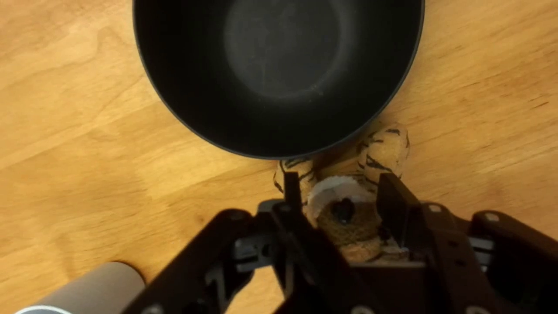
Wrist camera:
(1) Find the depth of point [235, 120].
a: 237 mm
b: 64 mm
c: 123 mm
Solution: a
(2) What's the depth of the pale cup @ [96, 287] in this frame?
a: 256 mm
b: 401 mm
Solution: a
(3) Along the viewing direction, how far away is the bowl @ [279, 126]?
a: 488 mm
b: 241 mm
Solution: b
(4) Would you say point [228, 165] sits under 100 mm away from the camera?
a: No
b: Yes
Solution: a
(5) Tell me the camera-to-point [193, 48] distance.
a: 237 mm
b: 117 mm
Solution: a
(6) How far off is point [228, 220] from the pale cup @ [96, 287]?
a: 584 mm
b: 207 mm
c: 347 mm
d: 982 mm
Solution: b
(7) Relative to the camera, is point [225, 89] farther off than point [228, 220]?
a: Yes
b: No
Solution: a
